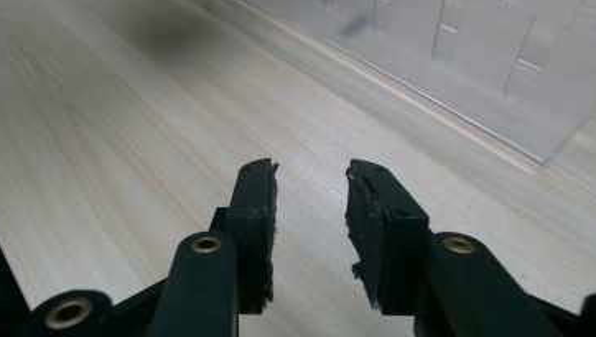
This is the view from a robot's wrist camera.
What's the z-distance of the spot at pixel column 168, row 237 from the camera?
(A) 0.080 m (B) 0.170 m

B

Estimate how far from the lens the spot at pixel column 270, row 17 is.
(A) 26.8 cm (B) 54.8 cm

A

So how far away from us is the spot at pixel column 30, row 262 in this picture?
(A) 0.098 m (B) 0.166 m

B

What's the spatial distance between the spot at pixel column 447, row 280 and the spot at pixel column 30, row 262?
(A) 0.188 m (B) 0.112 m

A

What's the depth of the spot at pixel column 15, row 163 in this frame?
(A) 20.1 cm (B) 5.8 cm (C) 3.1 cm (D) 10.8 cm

A

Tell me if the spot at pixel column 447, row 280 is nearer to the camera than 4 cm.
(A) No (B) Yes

A

